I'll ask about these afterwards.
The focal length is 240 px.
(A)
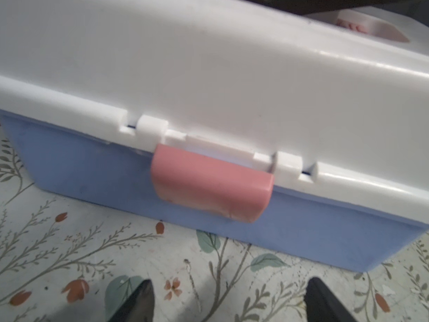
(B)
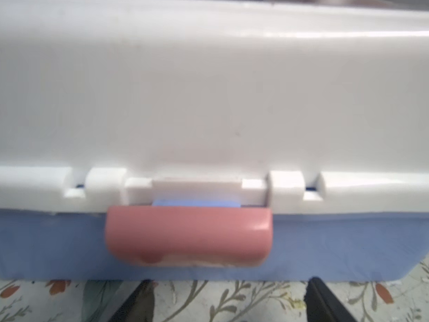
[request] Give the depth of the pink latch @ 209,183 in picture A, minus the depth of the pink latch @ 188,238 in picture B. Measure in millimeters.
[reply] 25 mm.
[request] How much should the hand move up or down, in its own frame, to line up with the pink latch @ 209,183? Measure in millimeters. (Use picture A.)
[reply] Up 34 mm.
